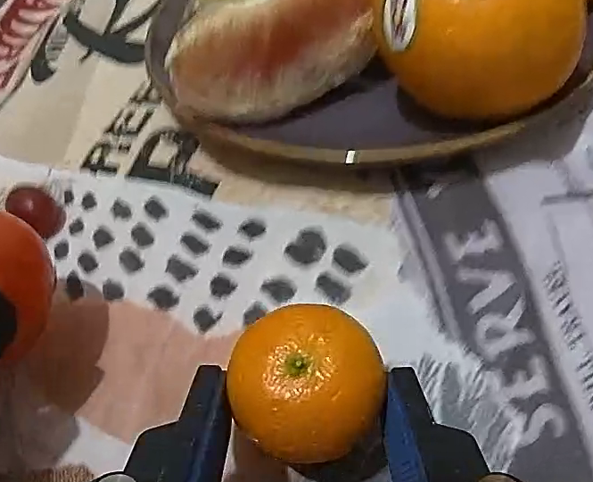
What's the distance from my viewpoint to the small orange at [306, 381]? Estimated at 10.2 cm.
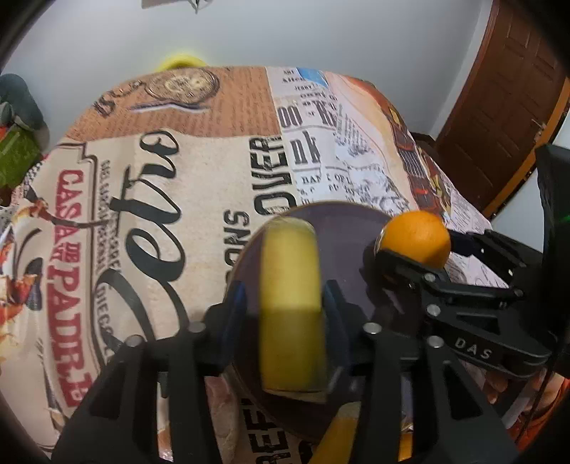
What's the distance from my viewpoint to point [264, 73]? Estimated at 34.7 cm.
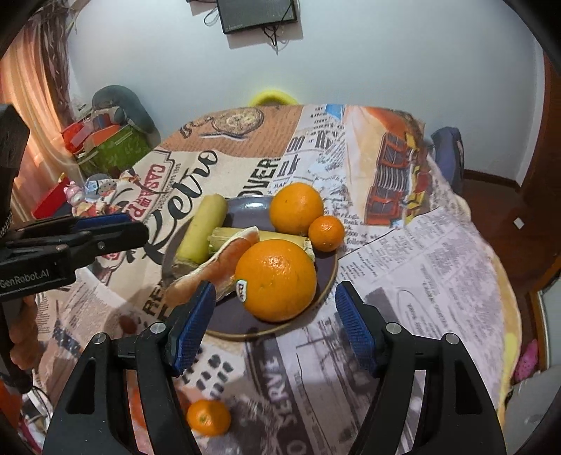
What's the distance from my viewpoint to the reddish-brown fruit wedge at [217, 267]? Estimated at 18.6 cm.
